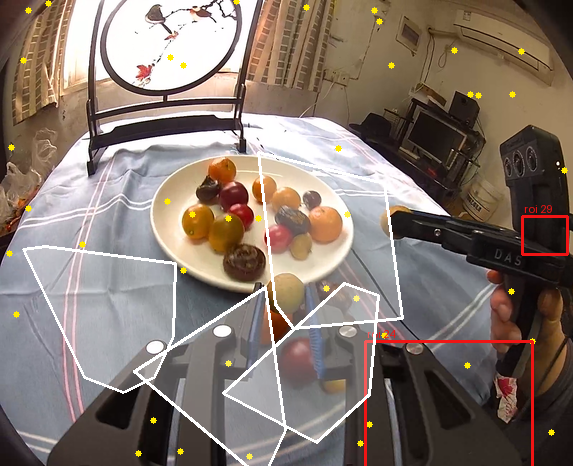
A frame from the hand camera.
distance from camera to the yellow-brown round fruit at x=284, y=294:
11 cm
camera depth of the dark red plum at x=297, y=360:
14 cm
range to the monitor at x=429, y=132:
121 cm
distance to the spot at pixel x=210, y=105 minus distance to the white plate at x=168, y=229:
75 cm
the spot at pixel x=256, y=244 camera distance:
26 cm
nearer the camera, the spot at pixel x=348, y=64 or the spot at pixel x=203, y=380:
the spot at pixel x=203, y=380
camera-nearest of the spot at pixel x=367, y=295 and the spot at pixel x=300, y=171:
the spot at pixel x=367, y=295
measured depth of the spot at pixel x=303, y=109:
118 cm
